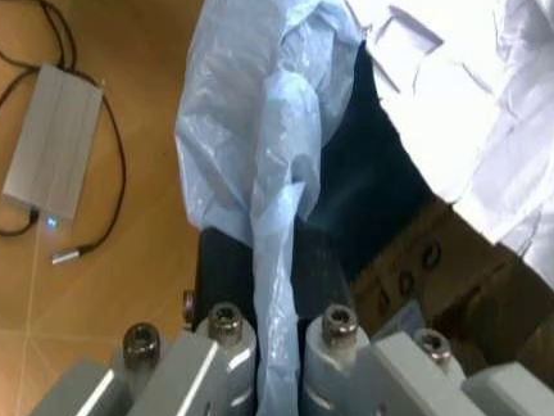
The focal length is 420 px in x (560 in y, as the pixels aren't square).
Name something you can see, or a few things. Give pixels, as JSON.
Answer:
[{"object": "crinkled blue bag", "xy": [260, 138]}]

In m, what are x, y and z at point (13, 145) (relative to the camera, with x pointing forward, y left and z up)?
(0.779, 0.533, 0.095)

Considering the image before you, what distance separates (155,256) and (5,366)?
32.5 cm

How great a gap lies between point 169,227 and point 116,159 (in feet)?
0.546

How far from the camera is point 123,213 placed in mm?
866

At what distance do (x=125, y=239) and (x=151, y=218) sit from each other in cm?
7.4

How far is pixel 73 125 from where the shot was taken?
82.1cm

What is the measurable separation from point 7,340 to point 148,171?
394 millimetres

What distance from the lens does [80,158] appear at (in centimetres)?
80.8

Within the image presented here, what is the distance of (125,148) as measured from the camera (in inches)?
36.01

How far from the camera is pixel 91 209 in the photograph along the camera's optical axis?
82.9 cm

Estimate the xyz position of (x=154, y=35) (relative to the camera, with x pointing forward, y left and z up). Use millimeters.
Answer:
(1063, 322, 340)

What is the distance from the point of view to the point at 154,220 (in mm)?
901

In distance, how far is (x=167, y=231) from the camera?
2.984ft

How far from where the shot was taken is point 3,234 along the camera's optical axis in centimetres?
72.0

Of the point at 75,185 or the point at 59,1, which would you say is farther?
the point at 59,1
